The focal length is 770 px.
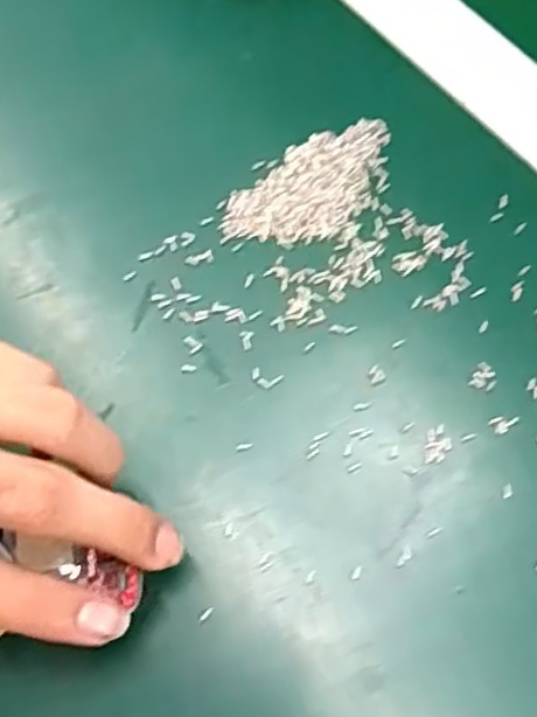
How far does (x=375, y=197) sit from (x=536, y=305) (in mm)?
75

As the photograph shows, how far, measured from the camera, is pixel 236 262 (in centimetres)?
29.0

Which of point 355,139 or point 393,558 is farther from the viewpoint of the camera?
point 355,139

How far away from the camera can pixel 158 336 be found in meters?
0.281

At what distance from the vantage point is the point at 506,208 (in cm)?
29.6

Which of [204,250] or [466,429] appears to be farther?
[204,250]

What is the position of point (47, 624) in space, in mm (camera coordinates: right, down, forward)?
(-57, 69, 206)

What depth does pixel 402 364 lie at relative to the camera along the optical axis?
273 millimetres

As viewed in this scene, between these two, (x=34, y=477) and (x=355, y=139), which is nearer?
(x=34, y=477)

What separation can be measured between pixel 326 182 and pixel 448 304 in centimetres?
6.9

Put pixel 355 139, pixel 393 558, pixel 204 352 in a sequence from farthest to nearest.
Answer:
pixel 355 139, pixel 204 352, pixel 393 558

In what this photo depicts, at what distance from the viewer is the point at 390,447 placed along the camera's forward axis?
0.262 metres

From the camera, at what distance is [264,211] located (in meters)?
0.296

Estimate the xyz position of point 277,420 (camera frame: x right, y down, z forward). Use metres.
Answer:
(0.004, 0.021, 0.266)

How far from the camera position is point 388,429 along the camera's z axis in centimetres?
26.4

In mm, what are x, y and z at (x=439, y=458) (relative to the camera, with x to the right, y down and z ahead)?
(59, 34, 260)

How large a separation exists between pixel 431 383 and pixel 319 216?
79 millimetres

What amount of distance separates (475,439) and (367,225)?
9.2 cm

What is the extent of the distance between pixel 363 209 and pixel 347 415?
8.3 centimetres

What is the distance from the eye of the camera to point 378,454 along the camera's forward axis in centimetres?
26.1

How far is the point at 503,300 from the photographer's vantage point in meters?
0.281

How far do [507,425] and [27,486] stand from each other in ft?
0.519

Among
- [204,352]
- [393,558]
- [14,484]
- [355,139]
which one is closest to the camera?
[14,484]
